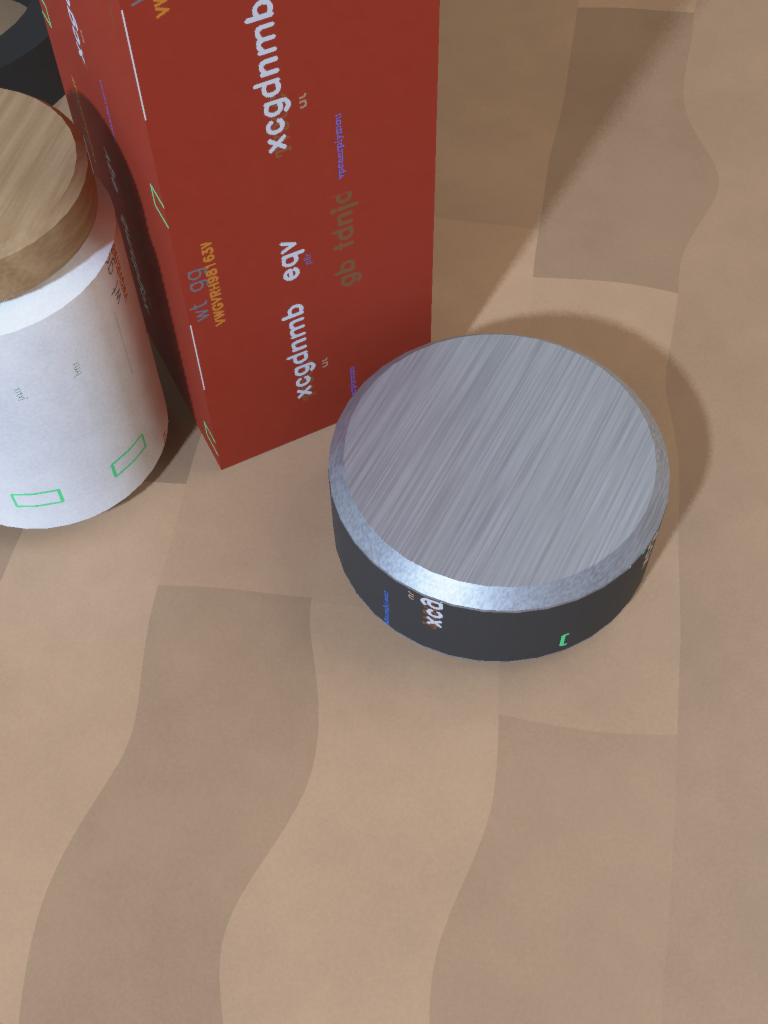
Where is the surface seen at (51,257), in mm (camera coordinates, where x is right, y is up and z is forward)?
(-71, 54, 260)

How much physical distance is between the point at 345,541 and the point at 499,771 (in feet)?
0.220

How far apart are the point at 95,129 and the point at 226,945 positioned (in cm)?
19.9

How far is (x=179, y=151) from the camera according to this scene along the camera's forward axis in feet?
0.820

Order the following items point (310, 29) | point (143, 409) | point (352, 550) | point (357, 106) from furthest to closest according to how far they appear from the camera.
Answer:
point (143, 409), point (352, 550), point (357, 106), point (310, 29)

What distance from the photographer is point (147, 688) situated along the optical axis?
12.00 inches

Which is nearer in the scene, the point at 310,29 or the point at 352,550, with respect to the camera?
the point at 310,29

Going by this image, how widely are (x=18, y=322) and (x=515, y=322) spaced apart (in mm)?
161

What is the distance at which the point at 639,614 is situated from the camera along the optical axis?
1.031 feet

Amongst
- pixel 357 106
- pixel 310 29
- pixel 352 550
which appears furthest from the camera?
pixel 352 550

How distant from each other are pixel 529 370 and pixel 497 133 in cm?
13.9

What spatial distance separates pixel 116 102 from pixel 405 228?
7.6 cm

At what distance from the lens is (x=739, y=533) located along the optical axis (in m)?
0.327

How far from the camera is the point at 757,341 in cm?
36.4

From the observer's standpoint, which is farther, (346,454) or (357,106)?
(346,454)

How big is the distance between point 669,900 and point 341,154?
0.601 feet

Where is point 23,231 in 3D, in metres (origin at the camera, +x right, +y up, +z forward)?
(-0.075, 0.058, 0.252)

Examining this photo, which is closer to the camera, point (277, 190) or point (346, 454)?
point (277, 190)

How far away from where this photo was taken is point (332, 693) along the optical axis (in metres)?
0.303

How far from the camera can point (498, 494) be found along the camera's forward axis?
29.3cm

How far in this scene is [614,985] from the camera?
264mm

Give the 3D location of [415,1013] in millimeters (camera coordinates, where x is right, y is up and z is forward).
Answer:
(7, -108, 262)

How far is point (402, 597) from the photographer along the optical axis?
29.0 centimetres
